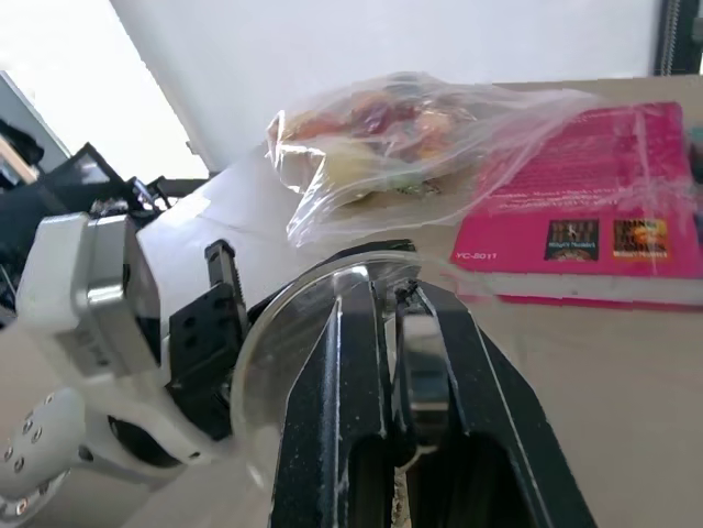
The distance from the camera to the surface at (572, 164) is thirty-seven centimetres.
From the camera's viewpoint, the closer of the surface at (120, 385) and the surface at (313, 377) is the surface at (313, 377).
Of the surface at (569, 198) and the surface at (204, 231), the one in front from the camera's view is the surface at (569, 198).
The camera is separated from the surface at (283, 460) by six centimetres.
